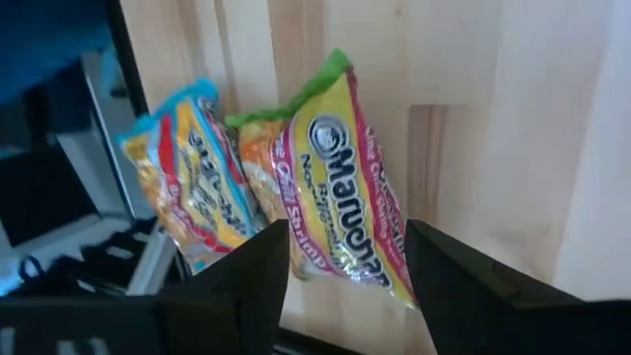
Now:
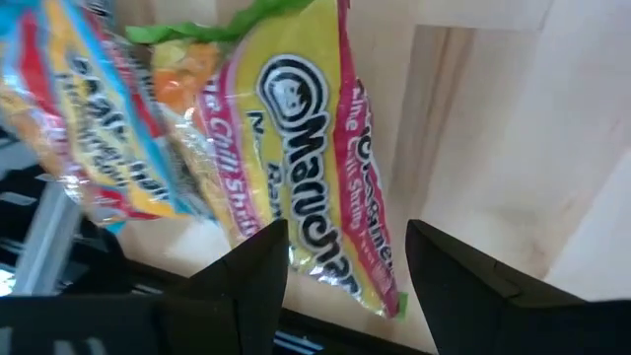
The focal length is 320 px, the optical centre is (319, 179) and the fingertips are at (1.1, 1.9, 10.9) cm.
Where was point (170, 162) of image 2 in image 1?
[248, 202]
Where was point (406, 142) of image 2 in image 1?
[414, 184]
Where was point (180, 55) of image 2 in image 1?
[257, 129]
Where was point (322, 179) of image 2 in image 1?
[358, 196]
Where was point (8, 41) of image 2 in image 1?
[152, 133]
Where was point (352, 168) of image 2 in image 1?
[376, 188]
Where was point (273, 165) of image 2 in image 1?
[321, 184]
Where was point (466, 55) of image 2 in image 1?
[444, 124]
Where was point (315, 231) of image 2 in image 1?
[356, 239]
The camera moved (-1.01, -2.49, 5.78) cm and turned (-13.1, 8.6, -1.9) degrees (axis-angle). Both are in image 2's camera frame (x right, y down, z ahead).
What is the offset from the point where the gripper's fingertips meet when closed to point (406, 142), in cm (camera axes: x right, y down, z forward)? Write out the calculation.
In image 1: (414, 184)
Lens distortion: small
With the camera's turn undone = (414, 184) rotated by (13.1, -8.6, 1.9) degrees = (366, 113)
Disparity in x = 366 - 406 = -40 px
Pixels from centre = 366 - 319 = 47 px
Depth = (focal length * move right - pixels from centre * move ahead) / disparity = (320 * (-1.01) - 47 * 5.78) / (-40) = (-323.2 - 271.66) / (-40) = -594.86 / (-40) = 14.9 cm
Right of the camera = (x - centre x) * depth / focal length = (406 - 319) * 14.9 / 320 = 4.1 cm
Down from the camera = (y - centre y) * depth / focal length = (142 - 179) * 14.9 / 320 = -1.7 cm
Offset = (right, down, depth) - fingertips = (4.1, -1.7, 14.9) - (1.1, 1.9, 10.9) = (3.0, -3.6, 4.0) cm
Would closing now pinch that exact spot? no
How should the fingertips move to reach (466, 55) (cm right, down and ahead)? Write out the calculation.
In image 1: (444, 124)
Lens distortion: small
With the camera's turn undone = (444, 124) rotated by (13.1, -8.6, 1.9) degrees = (400, 52)
Disparity in x = 400 - 466 = -66 px
Pixels from centre = 400 - 319 = 81 px
Depth = (focal length * move right - pixels from centre * move ahead) / disparity = (320 * (-1.01) - 81 * 5.78) / (-66) = (-323.2 - 468.18) / (-66) = -791.38 / (-66) = 12.0 cm
Right of the camera = (x - centre x) * depth / focal length = (466 - 319) * 12.0 / 320 = 5.5 cm
Down from the camera = (y - centre y) * depth / focal length = (55 - 179) * 12.0 / 320 = -4.7 cm
Offset = (right, down, depth) - fingertips = (5.5, -4.7, 12.0) - (1.1, 1.9, 10.9) = (4.4, -6.6, 1.1) cm
Would closing now pinch that exact spot? no
